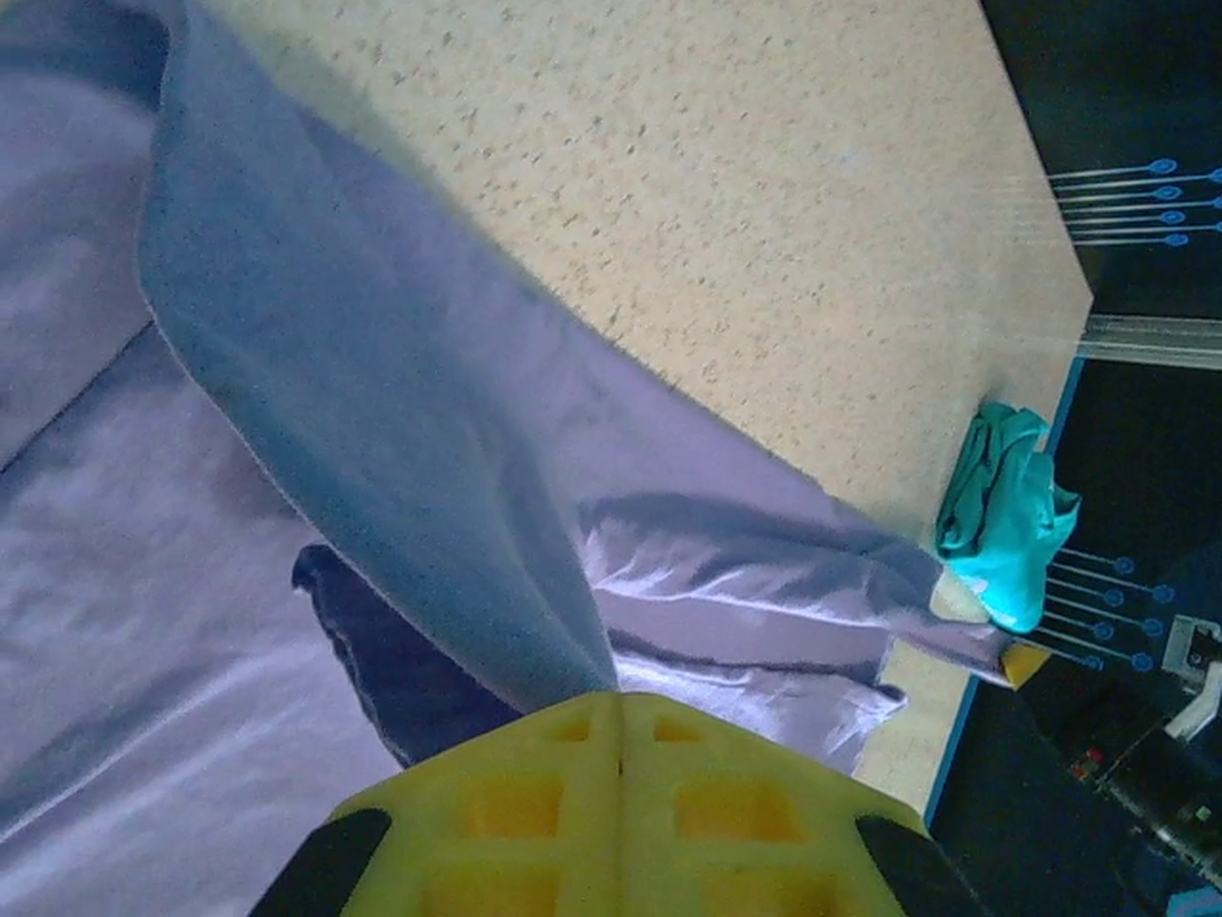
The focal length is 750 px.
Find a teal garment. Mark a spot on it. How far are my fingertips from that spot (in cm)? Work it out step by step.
Where the fingertips would meet: at (621, 730), depth ~ 9.3 cm
Teal garment: at (1007, 516), depth ~ 61.3 cm
Forward = object depth - fingertip depth = 61.3 - 9.3 = 52.0 cm
Right of the fingertips ~ 32.8 cm
Down from the fingertips ~ 1.5 cm
Straight-line distance = sqrt(forward**2 + right**2 + down**2) = sqrt(52.0**2 + 32.8**2 + 1.5**2) = 61.5 cm
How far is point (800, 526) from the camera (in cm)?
47.1
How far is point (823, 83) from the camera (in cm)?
41.1
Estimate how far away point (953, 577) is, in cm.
68.9
